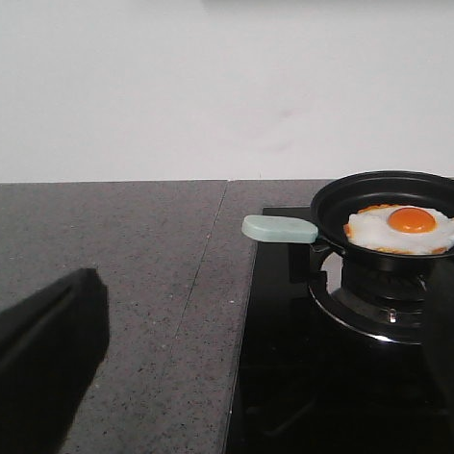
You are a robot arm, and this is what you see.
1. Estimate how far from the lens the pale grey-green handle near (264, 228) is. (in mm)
Looks like 354 mm.
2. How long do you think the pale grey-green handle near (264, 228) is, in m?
Approximately 0.063 m.
